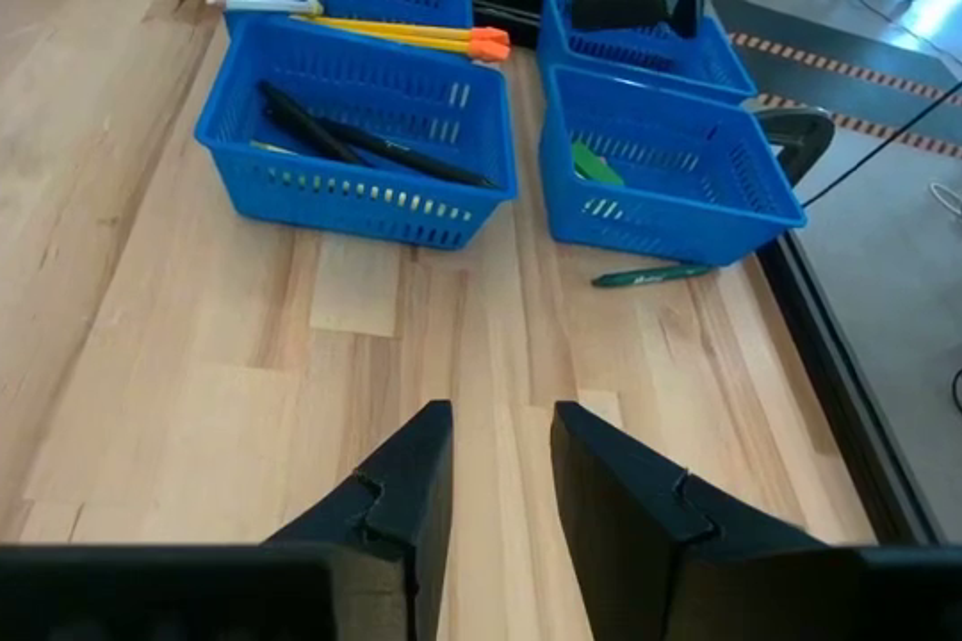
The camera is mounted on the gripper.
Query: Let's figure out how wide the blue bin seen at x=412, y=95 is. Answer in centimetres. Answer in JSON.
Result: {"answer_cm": 15.1}
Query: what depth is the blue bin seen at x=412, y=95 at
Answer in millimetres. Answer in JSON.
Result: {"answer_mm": 356}
